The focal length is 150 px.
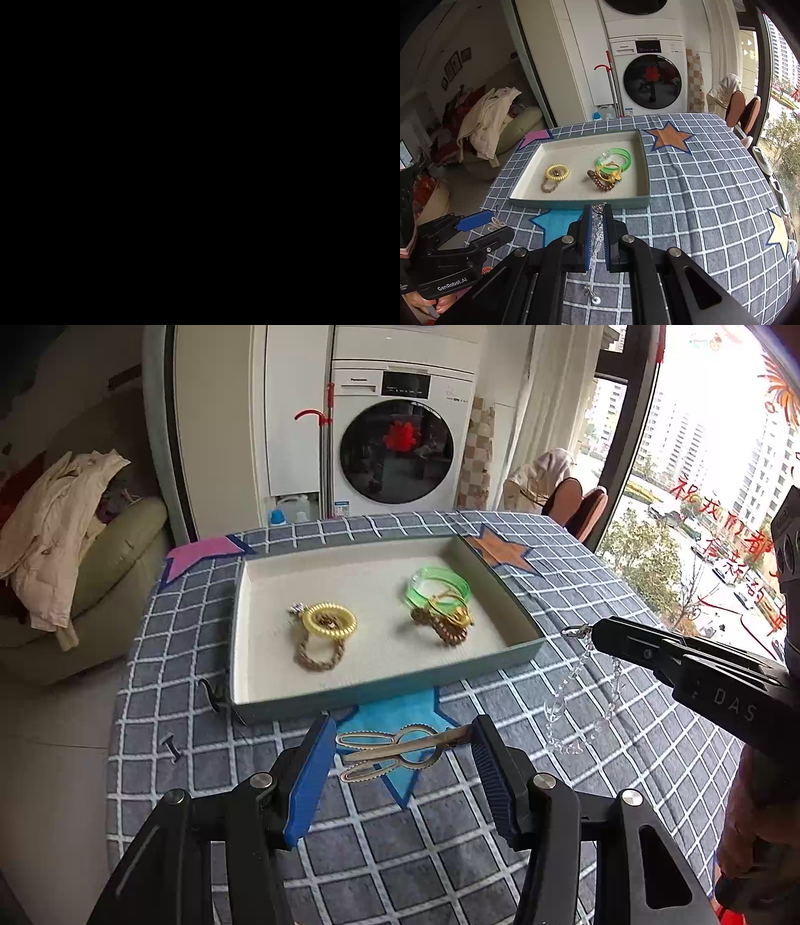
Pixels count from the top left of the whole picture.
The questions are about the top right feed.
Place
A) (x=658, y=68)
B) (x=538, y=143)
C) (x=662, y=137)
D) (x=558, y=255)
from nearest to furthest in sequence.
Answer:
(x=558, y=255)
(x=662, y=137)
(x=538, y=143)
(x=658, y=68)

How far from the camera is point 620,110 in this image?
121.5 centimetres

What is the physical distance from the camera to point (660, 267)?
0.06m

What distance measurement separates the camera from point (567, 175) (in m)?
0.35

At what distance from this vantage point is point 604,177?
305 mm

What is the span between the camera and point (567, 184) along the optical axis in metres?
0.33

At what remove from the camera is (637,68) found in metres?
0.99

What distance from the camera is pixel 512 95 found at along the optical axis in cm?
99.9

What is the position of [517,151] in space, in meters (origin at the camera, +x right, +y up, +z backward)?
(-0.289, 0.072, -0.517)

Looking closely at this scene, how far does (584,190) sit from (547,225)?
0.10 m

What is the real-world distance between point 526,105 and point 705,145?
4.362 feet

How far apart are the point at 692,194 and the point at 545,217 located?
0.28 metres

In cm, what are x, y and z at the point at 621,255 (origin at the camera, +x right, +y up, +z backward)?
(1.3, -4.1, -6.7)

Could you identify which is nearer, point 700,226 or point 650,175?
point 700,226

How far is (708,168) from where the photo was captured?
0.892 feet

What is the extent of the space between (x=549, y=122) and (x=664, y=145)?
1.11 meters

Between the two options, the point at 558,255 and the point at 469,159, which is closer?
the point at 558,255
